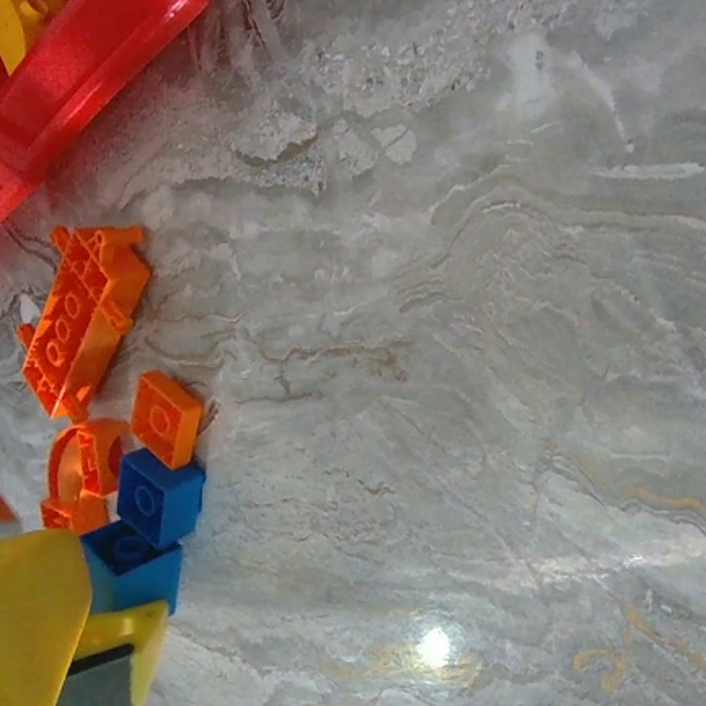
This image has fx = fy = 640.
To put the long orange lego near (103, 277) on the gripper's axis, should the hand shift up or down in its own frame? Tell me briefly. It's down in the gripper's frame.
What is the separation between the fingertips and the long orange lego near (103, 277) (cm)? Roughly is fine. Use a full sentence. The distance from the fingertips to the long orange lego near (103, 277) is 22 cm.
